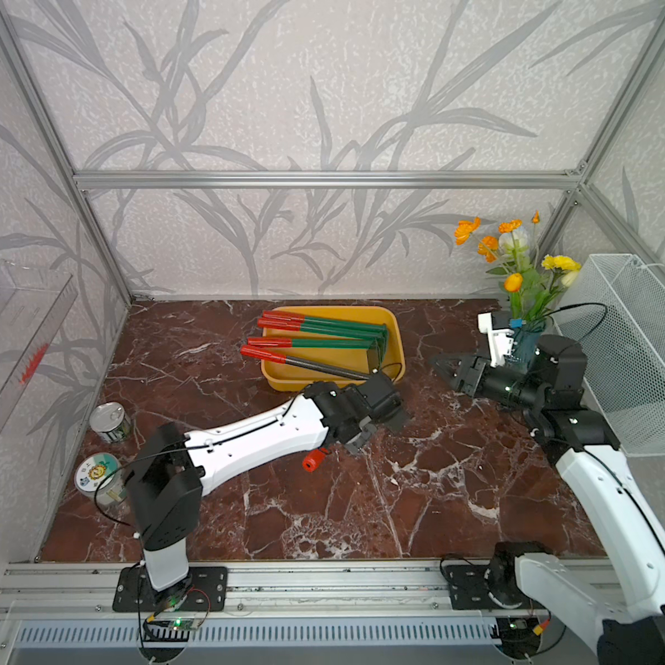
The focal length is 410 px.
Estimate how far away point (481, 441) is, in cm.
94.5
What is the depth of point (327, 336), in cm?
108.4
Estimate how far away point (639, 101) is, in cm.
81.7
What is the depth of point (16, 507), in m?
0.80
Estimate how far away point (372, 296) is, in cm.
126.0
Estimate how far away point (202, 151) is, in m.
0.93
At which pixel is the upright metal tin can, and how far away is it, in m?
(109, 419), 0.915 m
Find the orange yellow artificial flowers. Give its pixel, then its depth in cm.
(533, 284), 89.0 cm
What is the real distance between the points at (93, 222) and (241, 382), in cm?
55.1
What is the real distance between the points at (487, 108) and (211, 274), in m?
0.81
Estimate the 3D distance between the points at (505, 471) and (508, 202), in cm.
65.9
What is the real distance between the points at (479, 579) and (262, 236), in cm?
91.9
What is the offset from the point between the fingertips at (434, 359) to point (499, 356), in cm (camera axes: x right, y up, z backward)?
8.3, 0.9, 7.1
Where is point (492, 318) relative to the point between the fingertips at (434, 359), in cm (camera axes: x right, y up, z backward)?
7.4, 7.0, 6.9
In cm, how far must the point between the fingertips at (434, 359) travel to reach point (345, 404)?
24.7
